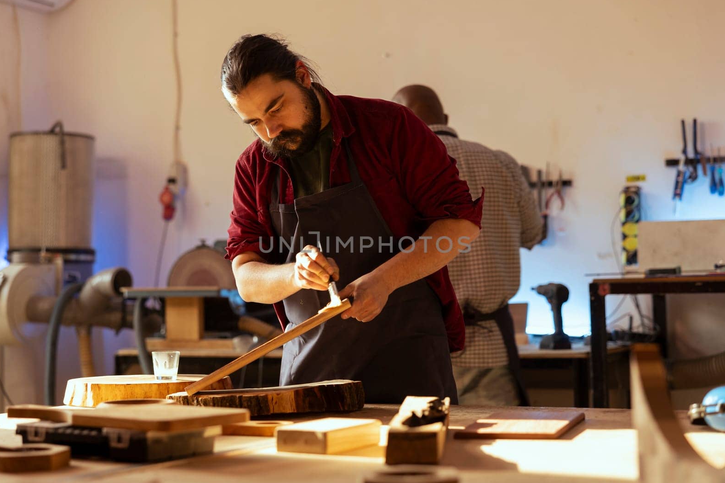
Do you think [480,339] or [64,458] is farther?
[480,339]

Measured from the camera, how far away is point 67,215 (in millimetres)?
4779

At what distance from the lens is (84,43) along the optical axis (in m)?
5.52

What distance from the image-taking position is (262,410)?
4.67 ft

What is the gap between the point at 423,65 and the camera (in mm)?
4739

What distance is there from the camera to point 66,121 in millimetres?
5553

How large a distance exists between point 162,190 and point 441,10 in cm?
217

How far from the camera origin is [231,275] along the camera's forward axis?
4.25 metres

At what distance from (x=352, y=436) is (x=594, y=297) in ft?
7.88

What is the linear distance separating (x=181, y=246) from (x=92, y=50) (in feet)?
5.18

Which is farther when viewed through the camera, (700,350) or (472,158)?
(700,350)

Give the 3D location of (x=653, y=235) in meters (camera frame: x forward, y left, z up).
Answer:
(3.64, -1.35, 0.03)

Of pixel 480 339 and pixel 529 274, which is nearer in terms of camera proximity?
pixel 480 339

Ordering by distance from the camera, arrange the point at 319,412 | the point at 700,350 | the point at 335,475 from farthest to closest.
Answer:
1. the point at 700,350
2. the point at 319,412
3. the point at 335,475

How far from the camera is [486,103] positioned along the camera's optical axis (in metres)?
4.60

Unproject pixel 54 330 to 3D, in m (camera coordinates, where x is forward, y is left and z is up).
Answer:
(4.36, 1.72, -0.50)

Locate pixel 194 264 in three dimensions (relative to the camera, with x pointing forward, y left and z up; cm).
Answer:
(435, 93, -13)

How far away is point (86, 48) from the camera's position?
18.1 ft

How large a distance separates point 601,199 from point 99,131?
3.41 metres

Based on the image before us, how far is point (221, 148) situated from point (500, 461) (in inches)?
173

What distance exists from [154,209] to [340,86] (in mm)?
1530

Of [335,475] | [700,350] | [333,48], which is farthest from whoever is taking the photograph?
[333,48]

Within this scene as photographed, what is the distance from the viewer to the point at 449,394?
1.88m
